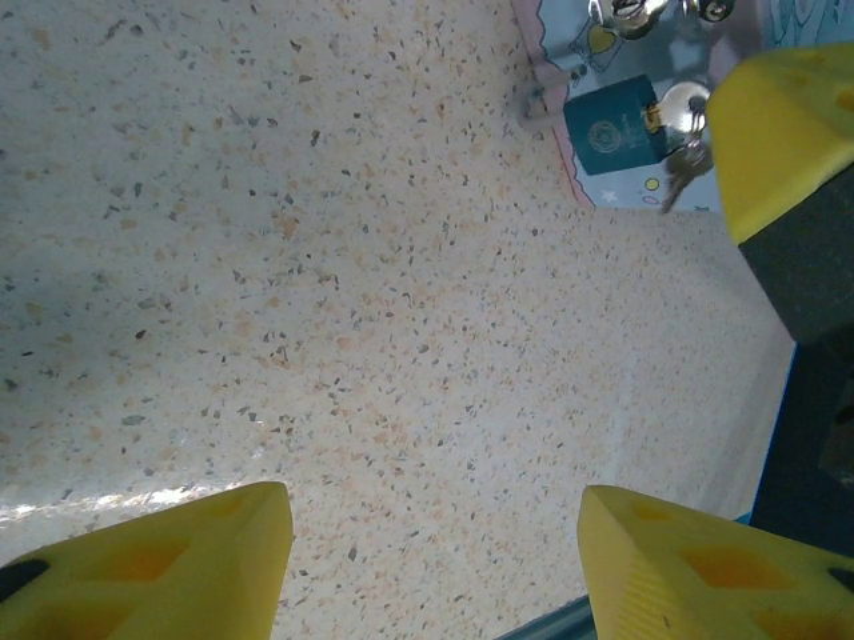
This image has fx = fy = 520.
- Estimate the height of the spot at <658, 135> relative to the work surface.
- 5.3 centimeters.
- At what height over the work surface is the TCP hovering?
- 6.7 centimeters.
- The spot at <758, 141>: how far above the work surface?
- 8.6 centimeters.
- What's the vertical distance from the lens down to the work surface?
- 12.5 centimeters.
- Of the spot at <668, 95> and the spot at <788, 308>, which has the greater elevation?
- The spot at <788, 308>.
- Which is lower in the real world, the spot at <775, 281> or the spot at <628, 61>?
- The spot at <628, 61>.
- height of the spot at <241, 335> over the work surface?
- 0.0 centimeters.
